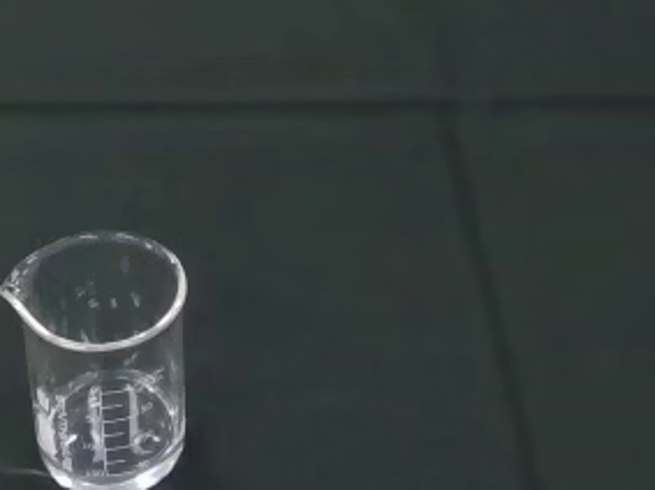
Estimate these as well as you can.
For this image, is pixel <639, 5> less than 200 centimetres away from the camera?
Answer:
Yes
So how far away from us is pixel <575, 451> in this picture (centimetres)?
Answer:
~63.5 centimetres
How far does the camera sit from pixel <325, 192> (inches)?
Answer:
~29.5 inches
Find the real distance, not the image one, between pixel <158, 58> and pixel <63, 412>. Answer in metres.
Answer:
~0.314 metres
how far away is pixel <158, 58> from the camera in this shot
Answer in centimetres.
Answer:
~82.8 centimetres
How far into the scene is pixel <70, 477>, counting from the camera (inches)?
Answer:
~23.5 inches
